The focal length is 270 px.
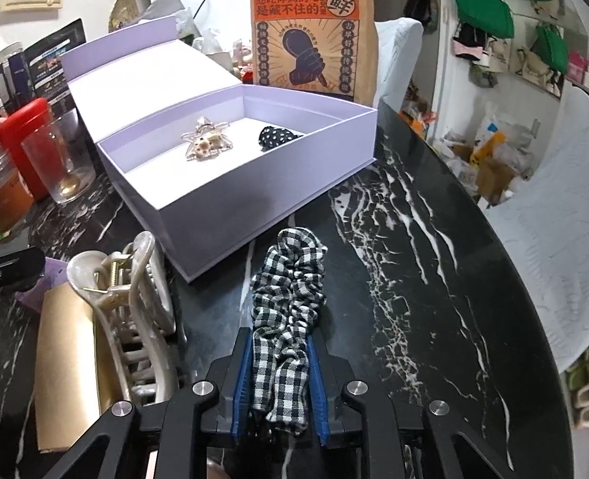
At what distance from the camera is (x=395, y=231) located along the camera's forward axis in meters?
0.196

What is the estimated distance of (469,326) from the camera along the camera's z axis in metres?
0.136

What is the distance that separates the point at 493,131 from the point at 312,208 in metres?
1.958

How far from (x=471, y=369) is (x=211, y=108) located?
0.396m

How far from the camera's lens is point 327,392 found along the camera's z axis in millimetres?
73

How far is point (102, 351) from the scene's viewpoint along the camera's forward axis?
0.319 ft

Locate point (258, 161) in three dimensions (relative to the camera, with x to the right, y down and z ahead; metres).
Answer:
(-0.022, -0.049, 0.165)

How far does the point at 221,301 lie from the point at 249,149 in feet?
0.645

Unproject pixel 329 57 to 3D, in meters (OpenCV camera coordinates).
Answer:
(0.045, -0.223, 0.277)

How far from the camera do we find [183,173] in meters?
0.266

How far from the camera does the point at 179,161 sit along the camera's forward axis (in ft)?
0.949

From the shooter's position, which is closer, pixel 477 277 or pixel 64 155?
pixel 477 277

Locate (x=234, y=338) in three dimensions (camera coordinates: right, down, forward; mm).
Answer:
(-33, 54, 139)

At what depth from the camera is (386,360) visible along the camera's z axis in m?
0.127

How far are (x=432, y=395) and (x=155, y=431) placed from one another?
0.126m

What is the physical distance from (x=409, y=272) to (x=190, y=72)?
1.290 ft

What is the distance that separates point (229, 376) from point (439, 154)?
2.056 meters

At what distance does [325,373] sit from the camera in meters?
0.081

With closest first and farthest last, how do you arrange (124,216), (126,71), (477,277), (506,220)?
(477,277), (124,216), (126,71), (506,220)

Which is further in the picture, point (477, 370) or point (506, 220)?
point (506, 220)

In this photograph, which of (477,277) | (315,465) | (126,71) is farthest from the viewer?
(126,71)

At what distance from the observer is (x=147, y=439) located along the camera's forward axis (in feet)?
0.177

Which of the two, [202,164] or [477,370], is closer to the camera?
[477,370]
